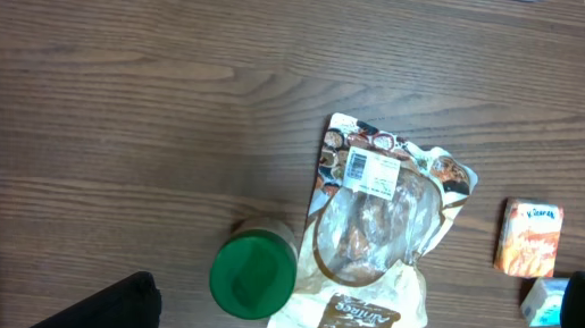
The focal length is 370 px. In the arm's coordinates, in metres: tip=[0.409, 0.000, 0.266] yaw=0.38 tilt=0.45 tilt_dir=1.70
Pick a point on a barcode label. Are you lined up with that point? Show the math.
Barcode label: at (374, 168)
Where the gripper would land: (307, 193)
Gap right in the picture ≈ 0.060 m
Gap up in the picture ≈ 0.026 m
Picture right, in the arm's axes = (cos(yaw), sin(yaw)) = (cos(0.38), sin(0.38)) = (0.929, 0.371)
Picture up, in the arm's axes = (-sin(yaw), cos(yaw)) = (-0.371, 0.929)
Move = gap right × picture right + gap up × picture up = 0.060 × (0.929, 0.371) + 0.026 × (-0.371, 0.929) = (0.046, 0.046) m
Target = tip + move = (0.409, 0.000) + (0.046, 0.046) = (0.455, 0.046) m
Length of the move = √(0.046² + 0.046²) = 0.065 m
Lined up (within 0.02 m)? 0.065 ≥ 0.02, so no
